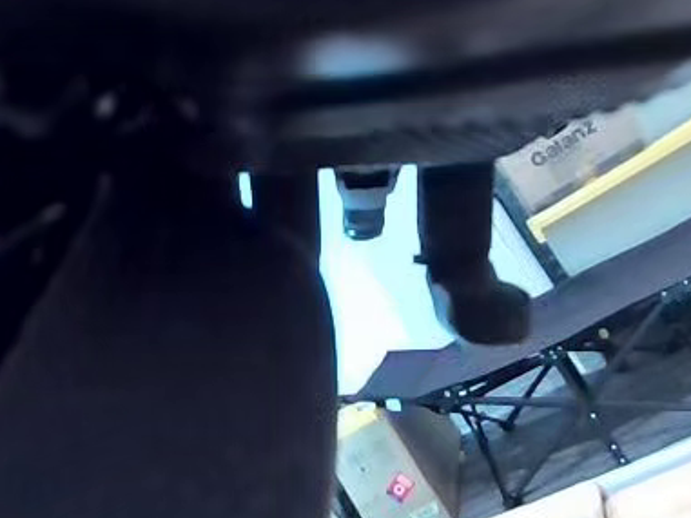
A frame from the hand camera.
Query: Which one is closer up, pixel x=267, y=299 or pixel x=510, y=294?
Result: pixel x=267, y=299
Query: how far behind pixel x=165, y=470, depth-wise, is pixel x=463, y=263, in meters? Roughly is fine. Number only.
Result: 0.08
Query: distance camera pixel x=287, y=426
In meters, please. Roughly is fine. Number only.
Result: 0.06
